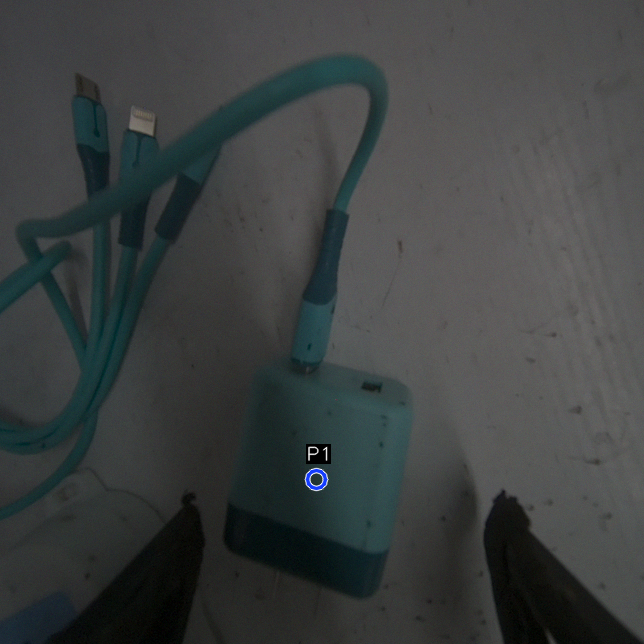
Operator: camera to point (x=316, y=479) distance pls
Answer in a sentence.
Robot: That's 8.6cm.
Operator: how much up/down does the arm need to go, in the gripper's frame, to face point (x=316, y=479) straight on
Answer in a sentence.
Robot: Go 1.6cm up.
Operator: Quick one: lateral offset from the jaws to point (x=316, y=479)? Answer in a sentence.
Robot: It comes to 0.5cm left.
